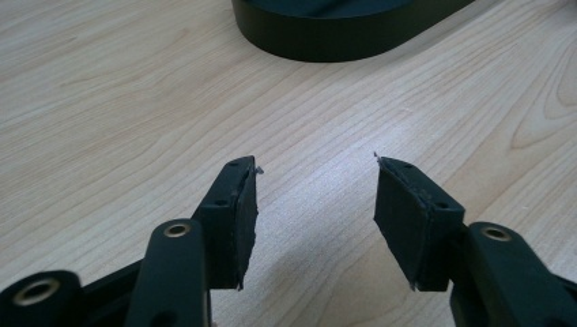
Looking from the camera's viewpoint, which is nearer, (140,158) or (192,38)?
(140,158)

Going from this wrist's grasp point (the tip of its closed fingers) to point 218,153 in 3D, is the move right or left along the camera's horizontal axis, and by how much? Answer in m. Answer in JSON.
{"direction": "left", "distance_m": 0.048}

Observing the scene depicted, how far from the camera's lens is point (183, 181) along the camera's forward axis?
152 millimetres

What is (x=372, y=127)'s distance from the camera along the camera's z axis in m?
0.16

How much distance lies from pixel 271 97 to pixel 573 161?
0.16m

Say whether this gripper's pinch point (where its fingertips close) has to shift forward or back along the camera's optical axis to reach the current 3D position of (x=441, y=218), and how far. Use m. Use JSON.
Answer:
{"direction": "back", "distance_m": 0.044}

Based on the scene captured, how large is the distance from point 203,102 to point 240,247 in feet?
0.42

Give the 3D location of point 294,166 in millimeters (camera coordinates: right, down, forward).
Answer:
(3, 2, 152)

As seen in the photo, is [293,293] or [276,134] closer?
[293,293]

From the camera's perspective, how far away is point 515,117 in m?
0.16

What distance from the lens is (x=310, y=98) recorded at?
0.18 meters

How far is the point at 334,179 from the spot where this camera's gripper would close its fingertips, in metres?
0.04

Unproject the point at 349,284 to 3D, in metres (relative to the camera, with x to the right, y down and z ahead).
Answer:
(0.024, 0.048, 0.118)

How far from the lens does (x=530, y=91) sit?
0.17 m

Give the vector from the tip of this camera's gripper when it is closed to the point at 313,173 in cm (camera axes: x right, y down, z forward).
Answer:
(0.3, -0.2, 3.5)

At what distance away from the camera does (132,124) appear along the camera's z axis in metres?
0.18

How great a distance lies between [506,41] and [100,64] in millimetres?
284

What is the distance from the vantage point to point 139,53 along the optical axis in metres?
0.22

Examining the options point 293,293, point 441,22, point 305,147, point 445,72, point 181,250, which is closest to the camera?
point 181,250

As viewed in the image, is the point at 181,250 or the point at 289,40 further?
the point at 289,40

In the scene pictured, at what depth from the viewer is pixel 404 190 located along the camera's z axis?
81 millimetres

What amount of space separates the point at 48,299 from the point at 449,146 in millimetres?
162

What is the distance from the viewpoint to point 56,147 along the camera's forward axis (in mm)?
173

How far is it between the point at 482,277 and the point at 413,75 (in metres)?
0.15

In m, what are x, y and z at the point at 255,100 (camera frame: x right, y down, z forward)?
(-0.021, -0.039, 0.182)

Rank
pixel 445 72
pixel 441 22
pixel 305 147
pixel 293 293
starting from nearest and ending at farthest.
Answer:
pixel 293 293
pixel 305 147
pixel 445 72
pixel 441 22

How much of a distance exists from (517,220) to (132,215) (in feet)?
0.58
